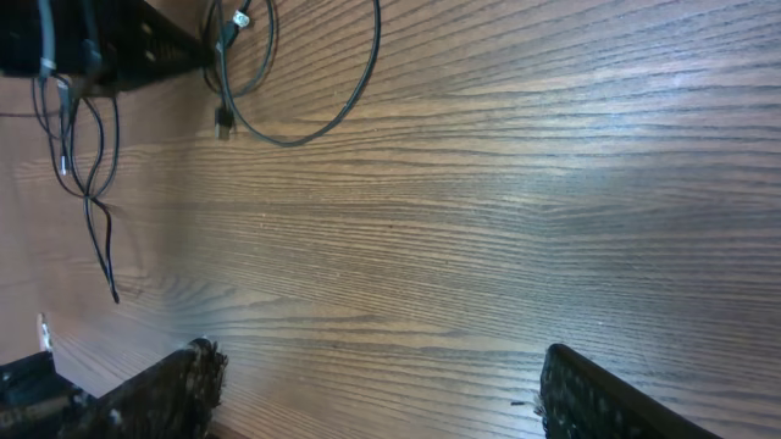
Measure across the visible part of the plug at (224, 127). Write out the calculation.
Real size: about 3.1 cm
Endpoints: (224, 106), (224, 139)
Size in the image = 139 - 106 = 33 px
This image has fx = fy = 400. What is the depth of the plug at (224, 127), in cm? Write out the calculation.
Distance = focal length * real size / size in the image = 400 * 3.1 / 33 = 37.6 cm
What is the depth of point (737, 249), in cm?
18.9
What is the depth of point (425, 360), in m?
0.300
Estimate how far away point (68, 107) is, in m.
0.562
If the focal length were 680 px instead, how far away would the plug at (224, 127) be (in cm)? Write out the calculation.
Distance = focal length * real size / size in the image = 680 * 3.1 / 33 = 63.9 cm
